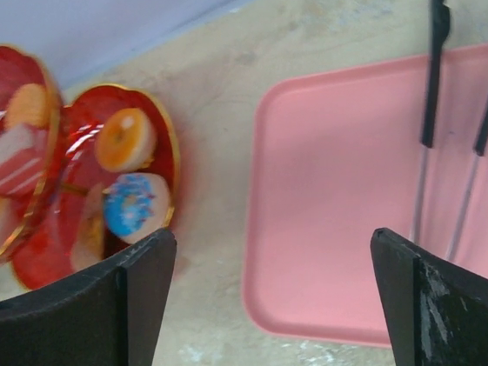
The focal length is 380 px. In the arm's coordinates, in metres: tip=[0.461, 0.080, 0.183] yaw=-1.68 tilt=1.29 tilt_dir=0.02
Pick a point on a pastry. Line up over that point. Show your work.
Pastry: pixel (127, 136)
Where the gripper would land: (365, 284)
Offset right in the image: about -0.214 m
Offset up in the image: about 0.155 m
Image right, in the arm's axes = (cos(yaw), sin(yaw)) = (cos(-1.68), sin(-1.68)) = (-0.109, -0.994)
Image up, in the arm's axes = (-sin(yaw), cos(yaw)) = (0.994, -0.109)
Move = offset right * image right + offset up * image up = -0.214 * (-0.109, -0.994) + 0.155 * (0.994, -0.109) = (0.177, 0.196) m
Target = tip + move = (0.461, 0.080) + (0.177, 0.196) = (0.638, 0.276) m
Distance to move = sqrt(0.177^2 + 0.196^2) = 0.264 m
Lined up before moving (within 0.02 m)? 0.264 >= 0.02, so no
